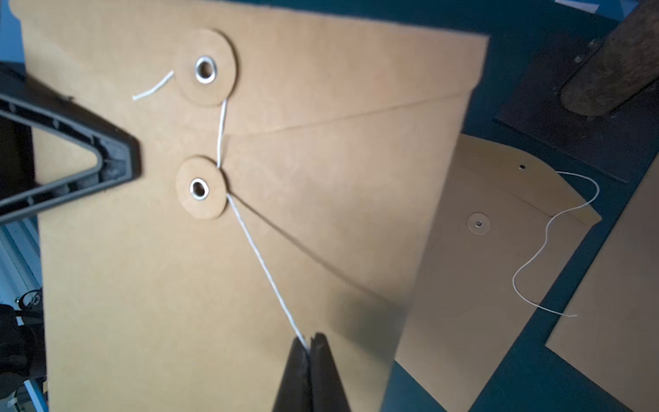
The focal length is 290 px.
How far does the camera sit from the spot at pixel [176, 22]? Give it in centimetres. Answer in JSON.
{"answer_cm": 9.5}

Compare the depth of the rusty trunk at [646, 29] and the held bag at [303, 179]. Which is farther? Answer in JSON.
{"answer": "rusty trunk"}

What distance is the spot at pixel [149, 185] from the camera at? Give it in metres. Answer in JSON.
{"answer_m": 0.115}

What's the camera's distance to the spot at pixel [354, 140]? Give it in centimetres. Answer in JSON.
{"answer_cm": 9.8}

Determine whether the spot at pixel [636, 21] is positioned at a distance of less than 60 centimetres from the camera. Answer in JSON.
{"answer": true}

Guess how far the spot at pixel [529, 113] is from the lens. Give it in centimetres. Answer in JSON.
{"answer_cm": 38.1}

